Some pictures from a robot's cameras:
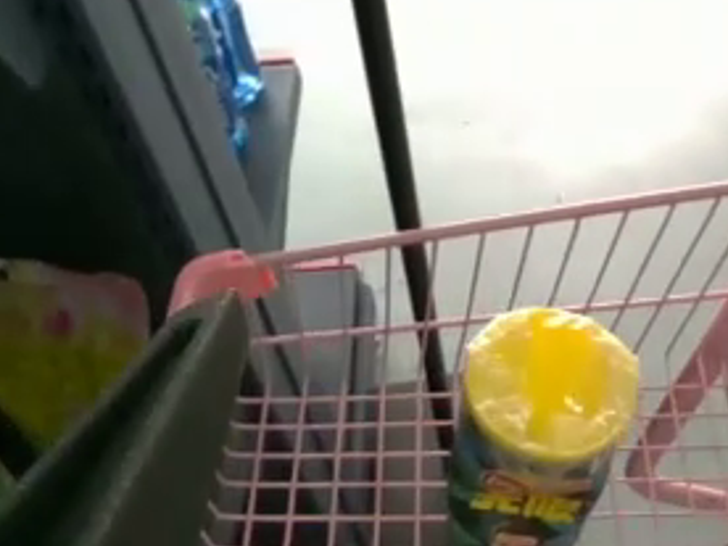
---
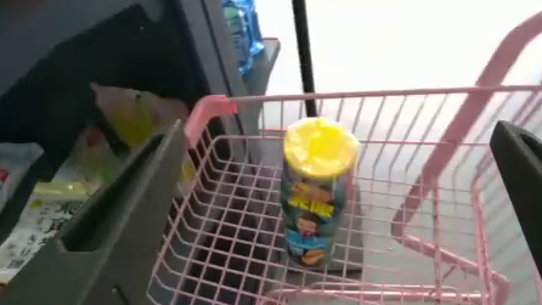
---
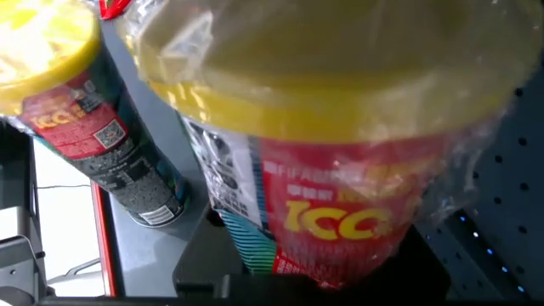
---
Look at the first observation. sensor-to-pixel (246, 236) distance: 64.1 cm
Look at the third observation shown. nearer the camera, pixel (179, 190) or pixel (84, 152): pixel (84, 152)
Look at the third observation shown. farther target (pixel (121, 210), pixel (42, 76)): pixel (121, 210)
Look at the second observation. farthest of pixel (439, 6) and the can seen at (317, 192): pixel (439, 6)
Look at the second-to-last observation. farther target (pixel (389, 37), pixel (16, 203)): pixel (389, 37)
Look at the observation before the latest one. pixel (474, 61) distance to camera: 156.5 cm
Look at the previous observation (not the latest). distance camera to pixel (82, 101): 64.8 cm
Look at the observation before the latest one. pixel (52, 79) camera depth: 63.1 cm
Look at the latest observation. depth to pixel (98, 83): 16.5 cm
